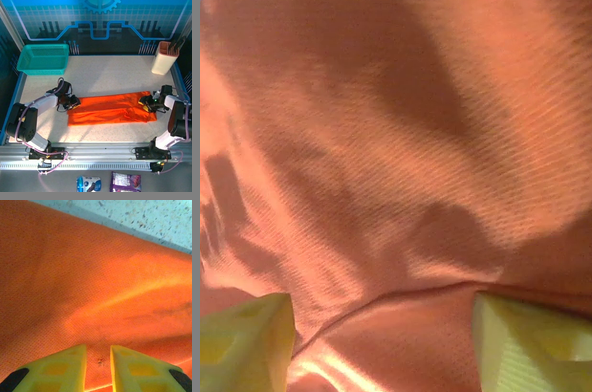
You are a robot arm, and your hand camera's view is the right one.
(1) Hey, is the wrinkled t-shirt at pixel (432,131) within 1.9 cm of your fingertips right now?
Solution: no
